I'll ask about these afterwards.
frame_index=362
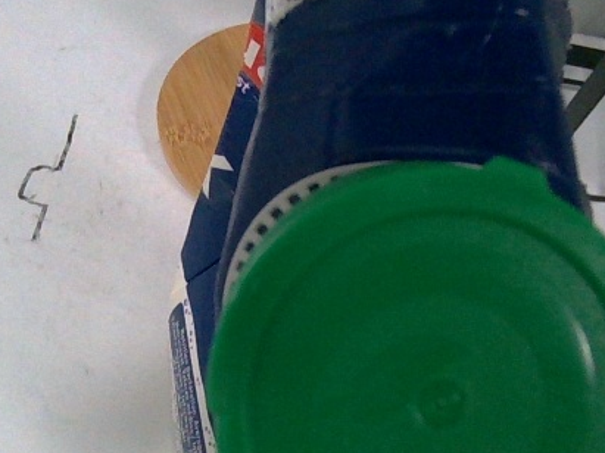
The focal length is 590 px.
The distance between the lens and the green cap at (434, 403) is 57 millimetres.
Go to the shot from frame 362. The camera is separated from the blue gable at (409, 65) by 63 millimetres.
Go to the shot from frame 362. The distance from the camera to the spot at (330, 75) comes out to 65 millimetres.
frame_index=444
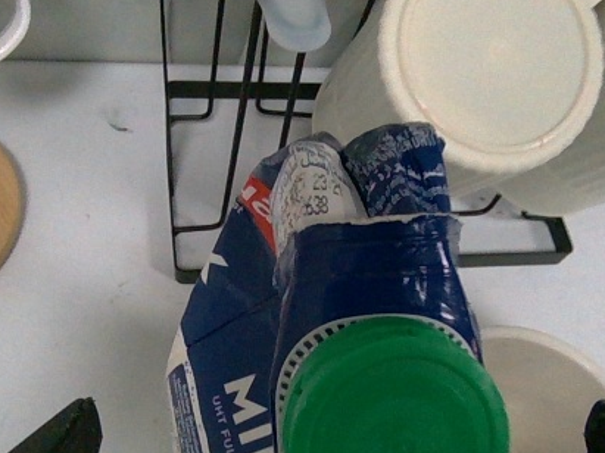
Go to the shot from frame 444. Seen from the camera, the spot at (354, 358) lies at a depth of 68 millimetres.
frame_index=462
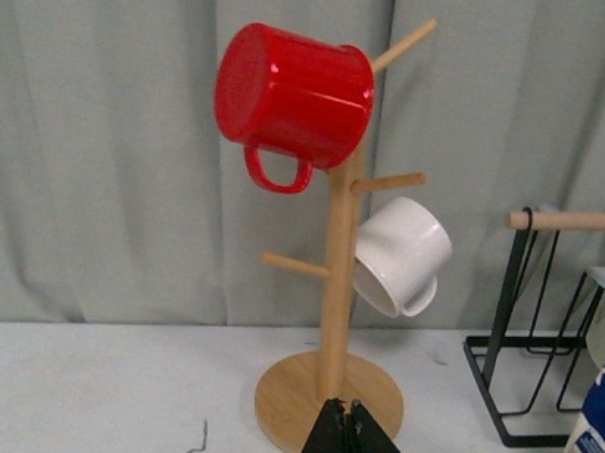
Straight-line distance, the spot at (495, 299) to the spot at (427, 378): 107 millimetres.
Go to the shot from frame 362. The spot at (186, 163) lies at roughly 272 millimetres from the camera.
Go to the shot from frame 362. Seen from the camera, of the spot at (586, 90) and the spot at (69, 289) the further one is the spot at (586, 90).
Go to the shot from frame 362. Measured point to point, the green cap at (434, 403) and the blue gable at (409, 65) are 34 millimetres apart.
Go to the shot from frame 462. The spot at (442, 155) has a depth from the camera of 481 millimetres.
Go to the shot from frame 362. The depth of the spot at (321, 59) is 66 millimetres.
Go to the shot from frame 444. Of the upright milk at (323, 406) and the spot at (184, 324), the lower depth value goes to the upright milk at (323, 406).
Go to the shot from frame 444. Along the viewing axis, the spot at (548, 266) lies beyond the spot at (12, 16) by 98 millimetres.
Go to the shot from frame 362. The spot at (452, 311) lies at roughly 56 millimetres from the camera.
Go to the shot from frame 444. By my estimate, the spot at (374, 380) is 68 millimetres from the camera.
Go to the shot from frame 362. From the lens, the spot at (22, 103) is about 296 millimetres away.
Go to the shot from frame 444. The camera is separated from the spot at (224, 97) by 366 millimetres.
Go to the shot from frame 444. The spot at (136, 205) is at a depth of 319 millimetres.
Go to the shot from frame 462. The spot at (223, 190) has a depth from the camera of 491 millimetres.
